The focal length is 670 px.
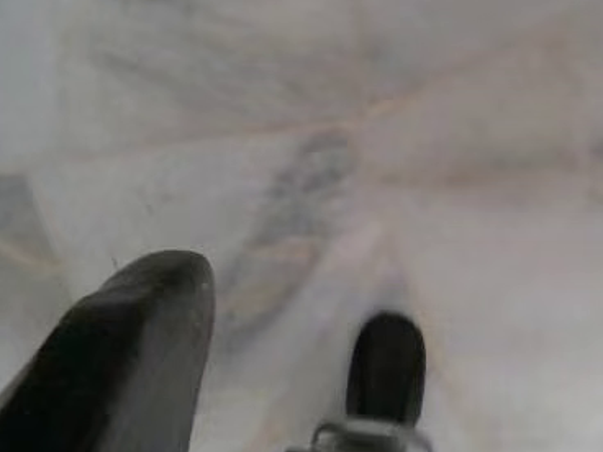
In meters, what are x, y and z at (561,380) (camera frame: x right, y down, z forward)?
(0.247, 0.148, 0.617)

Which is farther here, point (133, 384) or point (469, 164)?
point (469, 164)

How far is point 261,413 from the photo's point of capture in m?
0.662

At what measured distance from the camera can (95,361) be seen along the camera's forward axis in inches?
2.60

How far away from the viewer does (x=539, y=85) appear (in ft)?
2.061

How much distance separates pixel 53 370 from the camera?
0.065 m

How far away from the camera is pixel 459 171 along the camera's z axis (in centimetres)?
63.7

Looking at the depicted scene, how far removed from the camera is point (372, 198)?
0.649 meters

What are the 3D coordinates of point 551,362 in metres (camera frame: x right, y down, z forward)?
(0.238, 0.131, 0.619)

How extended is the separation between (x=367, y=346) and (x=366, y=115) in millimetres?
225

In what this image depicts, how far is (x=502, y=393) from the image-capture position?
625 millimetres

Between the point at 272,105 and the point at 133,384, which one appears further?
the point at 272,105

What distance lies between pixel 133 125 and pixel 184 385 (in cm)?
63.5

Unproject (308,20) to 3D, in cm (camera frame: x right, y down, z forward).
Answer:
(0.7, -20.5, 66.5)

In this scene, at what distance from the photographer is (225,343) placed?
670mm

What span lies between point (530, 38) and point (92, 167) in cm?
45.8

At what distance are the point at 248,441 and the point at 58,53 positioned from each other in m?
0.446

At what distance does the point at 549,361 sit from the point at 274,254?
0.937 feet

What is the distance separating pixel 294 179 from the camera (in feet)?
2.173

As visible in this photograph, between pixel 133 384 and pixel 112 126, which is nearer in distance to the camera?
pixel 133 384

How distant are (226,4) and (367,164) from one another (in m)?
0.219
